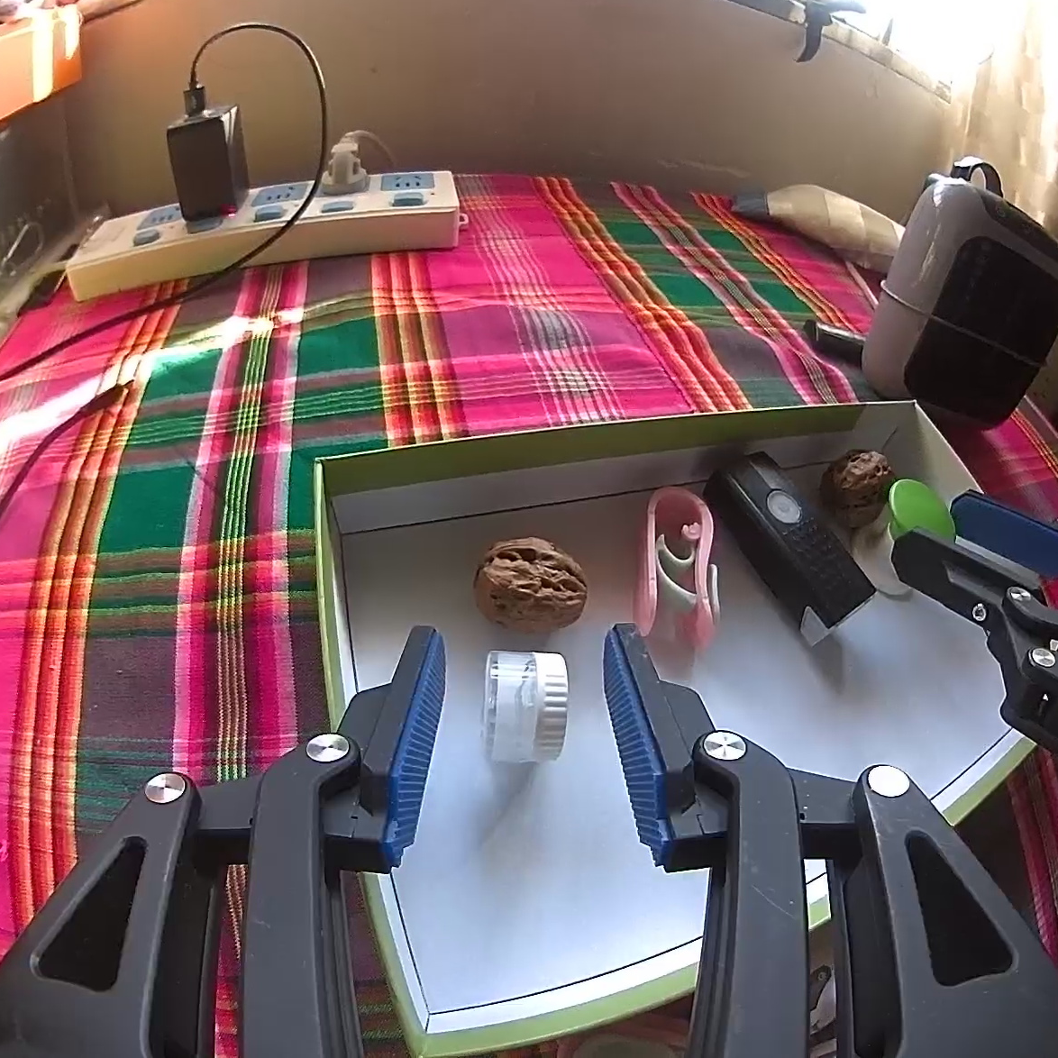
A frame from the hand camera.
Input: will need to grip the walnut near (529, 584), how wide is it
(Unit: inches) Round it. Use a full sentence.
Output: A grasp on the walnut near (529, 584) requires a jaw opening of about 1 inch.
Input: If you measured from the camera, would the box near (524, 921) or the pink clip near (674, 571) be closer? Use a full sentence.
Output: Checking the box near (524, 921) against the pink clip near (674, 571), the one with less depth is the box.
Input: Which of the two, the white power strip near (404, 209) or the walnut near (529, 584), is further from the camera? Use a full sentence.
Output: Of the pair the white power strip near (404, 209) and the walnut near (529, 584), the one farther out is the white power strip.
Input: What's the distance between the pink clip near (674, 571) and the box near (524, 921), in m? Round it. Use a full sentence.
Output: The actual distance between the pink clip near (674, 571) and the box near (524, 921) is close to 0.11 metres.
